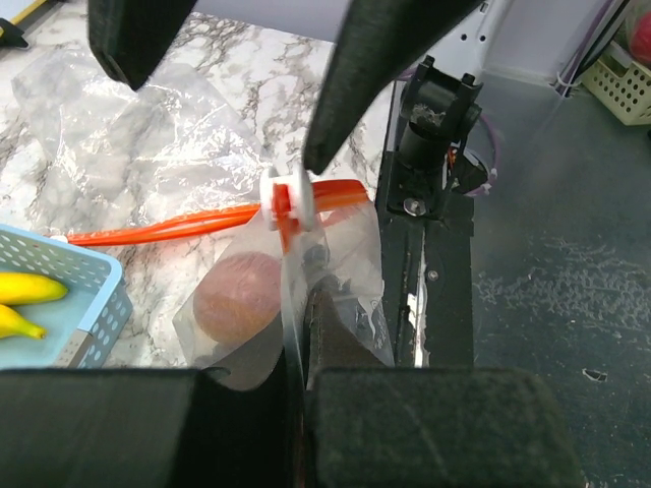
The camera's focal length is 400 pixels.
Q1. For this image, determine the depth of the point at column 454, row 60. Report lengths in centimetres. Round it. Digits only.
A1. 41

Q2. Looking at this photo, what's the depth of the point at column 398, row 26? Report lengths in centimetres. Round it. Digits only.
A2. 7

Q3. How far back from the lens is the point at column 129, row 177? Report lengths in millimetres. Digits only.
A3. 482

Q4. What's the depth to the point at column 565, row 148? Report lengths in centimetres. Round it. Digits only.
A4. 62

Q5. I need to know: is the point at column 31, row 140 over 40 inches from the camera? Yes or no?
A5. No.

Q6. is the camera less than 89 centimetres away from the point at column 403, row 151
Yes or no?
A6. Yes.

